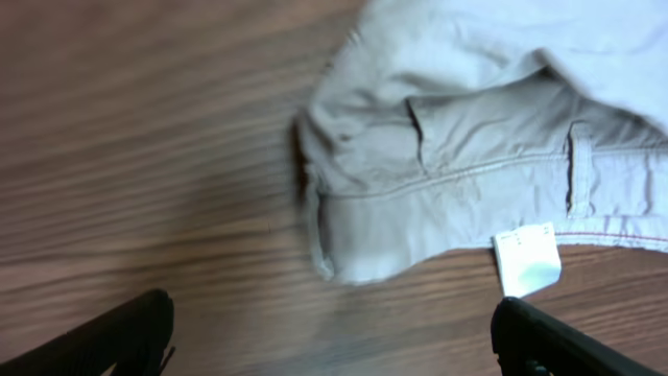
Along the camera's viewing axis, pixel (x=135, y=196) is 17 cm out.
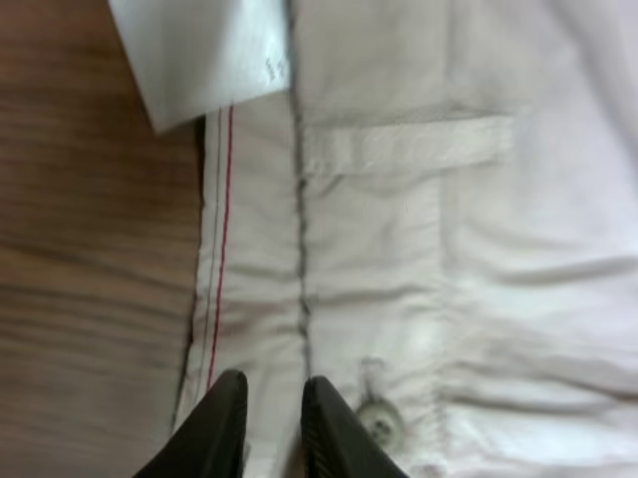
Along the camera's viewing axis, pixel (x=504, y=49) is 12 cm out.
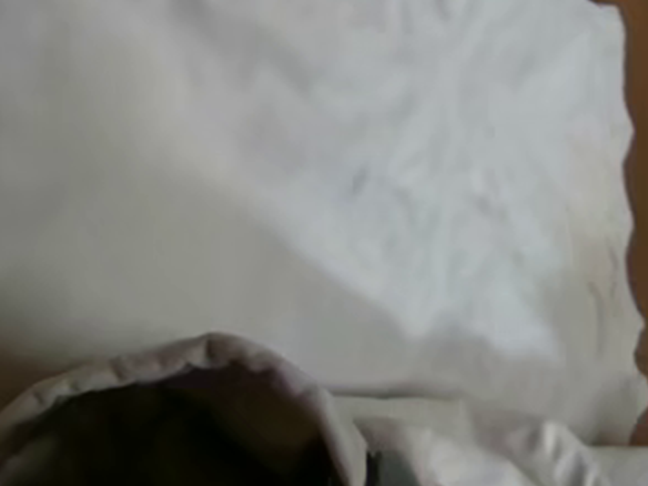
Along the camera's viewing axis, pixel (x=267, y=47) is 21 cm out.
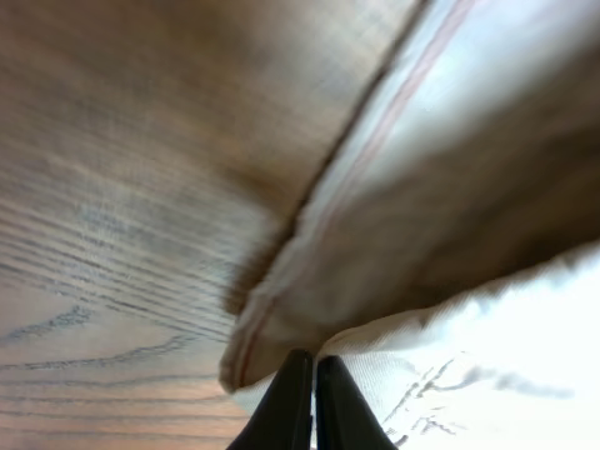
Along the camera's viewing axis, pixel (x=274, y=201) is 11 cm out.
